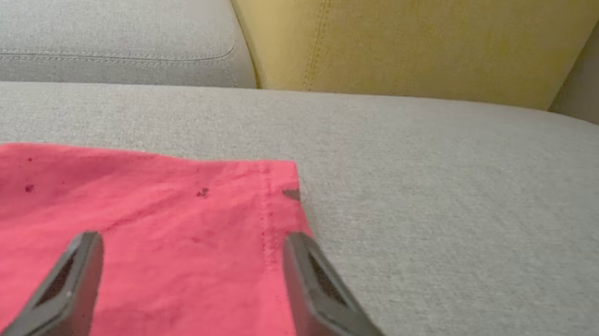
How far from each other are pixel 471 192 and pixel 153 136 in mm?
175

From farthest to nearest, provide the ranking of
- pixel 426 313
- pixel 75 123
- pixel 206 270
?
pixel 75 123
pixel 426 313
pixel 206 270

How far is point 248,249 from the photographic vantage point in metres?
0.175

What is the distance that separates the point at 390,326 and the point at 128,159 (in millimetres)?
123

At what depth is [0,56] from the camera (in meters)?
0.447

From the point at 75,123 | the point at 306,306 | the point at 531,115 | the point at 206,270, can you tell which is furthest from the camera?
the point at 531,115

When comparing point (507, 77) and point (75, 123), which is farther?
point (507, 77)

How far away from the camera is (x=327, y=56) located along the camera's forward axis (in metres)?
0.494

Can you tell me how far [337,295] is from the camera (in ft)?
0.297

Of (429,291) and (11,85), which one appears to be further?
(11,85)

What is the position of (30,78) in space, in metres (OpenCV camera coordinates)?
(-0.291, -0.102, 0.457)

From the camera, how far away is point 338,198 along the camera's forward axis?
236mm

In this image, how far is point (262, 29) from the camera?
59.2 cm

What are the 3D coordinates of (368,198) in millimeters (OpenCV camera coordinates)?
(33, 16, 242)

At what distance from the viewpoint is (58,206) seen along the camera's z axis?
0.164 meters

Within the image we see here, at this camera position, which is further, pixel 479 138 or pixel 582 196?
pixel 479 138

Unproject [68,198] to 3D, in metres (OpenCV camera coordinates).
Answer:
(-0.091, 0.012, 0.168)

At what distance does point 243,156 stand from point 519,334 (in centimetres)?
14.7

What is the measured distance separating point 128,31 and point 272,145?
32.8 cm

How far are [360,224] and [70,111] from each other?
18.8cm

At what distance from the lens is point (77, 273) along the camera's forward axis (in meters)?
0.086

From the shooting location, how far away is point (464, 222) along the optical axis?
0.243 m

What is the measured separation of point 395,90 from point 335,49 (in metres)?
0.077
